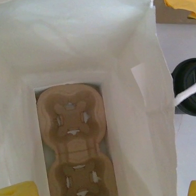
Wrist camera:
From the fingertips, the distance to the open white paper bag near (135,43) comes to 117 mm.
